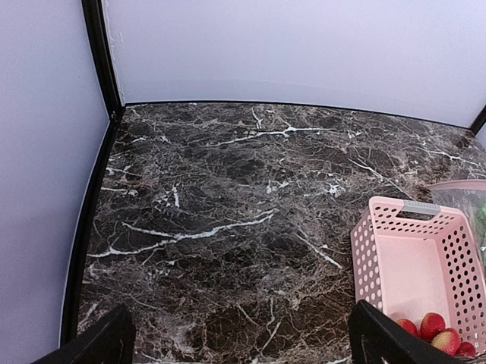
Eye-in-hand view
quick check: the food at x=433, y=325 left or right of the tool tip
The food at x=433, y=325? right.
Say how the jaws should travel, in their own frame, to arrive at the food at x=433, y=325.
It's 24.4 centimeters right, 16.8 centimeters down and 7.3 centimeters forward in the gripper's frame.
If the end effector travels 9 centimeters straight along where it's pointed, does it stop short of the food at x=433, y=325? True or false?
False.
